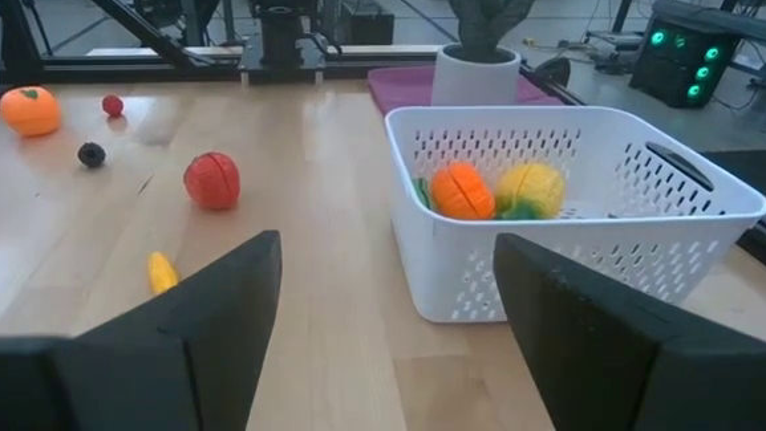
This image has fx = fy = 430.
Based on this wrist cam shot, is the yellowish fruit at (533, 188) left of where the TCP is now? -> No
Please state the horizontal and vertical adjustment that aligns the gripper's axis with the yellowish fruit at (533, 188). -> In the gripper frame, pointing the fingers straight at the yellowish fruit at (533, 188) calls for a shift of 12.7 cm right and 5.6 cm down.
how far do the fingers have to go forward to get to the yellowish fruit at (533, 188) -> Along where the gripper points, the separation between its tips and the yellowish fruit at (533, 188) is 20.2 cm.
